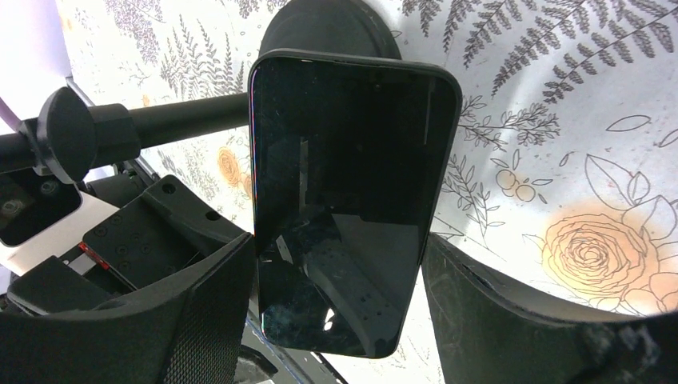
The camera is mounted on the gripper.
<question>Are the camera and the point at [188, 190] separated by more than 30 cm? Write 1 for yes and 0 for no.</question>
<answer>0</answer>
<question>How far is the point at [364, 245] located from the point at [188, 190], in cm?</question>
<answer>~13.5 cm</answer>
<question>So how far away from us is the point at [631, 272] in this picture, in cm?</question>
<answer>~14.1 cm</answer>
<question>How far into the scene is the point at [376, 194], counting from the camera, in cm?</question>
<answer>~12.8 cm</answer>
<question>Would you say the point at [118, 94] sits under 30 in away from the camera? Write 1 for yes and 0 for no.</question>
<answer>1</answer>
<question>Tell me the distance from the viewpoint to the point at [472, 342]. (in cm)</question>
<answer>~9.0 cm</answer>
